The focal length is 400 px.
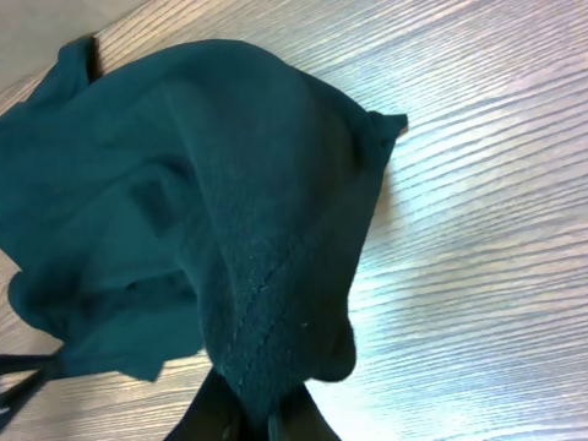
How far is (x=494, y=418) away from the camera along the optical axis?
375 mm

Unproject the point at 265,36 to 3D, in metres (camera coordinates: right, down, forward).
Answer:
(-0.031, -0.195, 0.417)

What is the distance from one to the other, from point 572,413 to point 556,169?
0.206 metres

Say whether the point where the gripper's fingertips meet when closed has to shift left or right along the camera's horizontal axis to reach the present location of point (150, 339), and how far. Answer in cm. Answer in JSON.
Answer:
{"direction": "left", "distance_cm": 15.9}

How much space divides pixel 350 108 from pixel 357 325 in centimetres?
20.9

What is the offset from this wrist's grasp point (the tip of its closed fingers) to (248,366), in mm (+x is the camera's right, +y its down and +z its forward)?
(1, -5, -16)

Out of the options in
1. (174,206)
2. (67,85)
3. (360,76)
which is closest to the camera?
(360,76)

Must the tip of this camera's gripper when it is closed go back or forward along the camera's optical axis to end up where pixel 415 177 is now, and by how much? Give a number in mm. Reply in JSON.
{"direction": "forward", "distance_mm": 290}

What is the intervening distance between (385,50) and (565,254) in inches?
9.41

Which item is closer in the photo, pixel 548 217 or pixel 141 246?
pixel 548 217

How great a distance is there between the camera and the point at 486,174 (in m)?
0.371

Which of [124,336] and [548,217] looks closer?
[548,217]

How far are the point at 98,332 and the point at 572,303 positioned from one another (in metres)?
0.488

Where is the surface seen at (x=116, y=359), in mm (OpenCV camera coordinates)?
(-217, 170, 465)

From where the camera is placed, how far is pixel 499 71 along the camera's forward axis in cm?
36.6

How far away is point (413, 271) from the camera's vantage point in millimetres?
388

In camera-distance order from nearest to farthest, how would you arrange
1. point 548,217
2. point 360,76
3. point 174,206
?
point 548,217
point 360,76
point 174,206

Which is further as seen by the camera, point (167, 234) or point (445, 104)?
point (167, 234)

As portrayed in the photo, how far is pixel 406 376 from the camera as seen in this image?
0.392 metres

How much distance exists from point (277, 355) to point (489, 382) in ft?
1.184

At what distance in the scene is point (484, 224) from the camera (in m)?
0.372

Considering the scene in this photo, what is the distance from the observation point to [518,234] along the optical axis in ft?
1.202

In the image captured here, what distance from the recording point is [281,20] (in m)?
0.412

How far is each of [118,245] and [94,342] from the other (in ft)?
0.412

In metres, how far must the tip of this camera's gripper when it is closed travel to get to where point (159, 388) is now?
0.428

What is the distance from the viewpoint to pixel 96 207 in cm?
45.9

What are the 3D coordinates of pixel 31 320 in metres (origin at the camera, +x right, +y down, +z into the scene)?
(-0.338, 0.129, 0.477)
